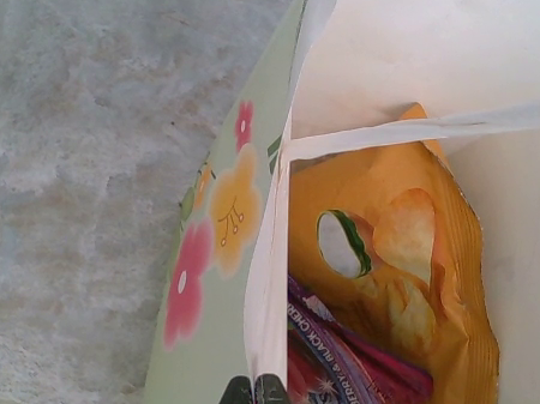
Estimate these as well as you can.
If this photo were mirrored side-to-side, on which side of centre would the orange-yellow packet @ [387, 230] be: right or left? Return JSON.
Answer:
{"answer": "left"}
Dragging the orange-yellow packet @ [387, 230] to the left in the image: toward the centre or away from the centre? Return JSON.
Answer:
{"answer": "toward the centre"}
